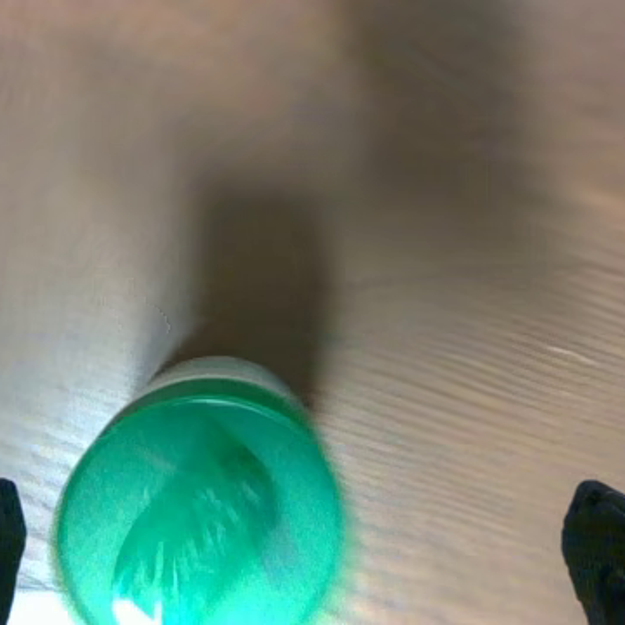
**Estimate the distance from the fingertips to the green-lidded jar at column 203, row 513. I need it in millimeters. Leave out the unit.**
39

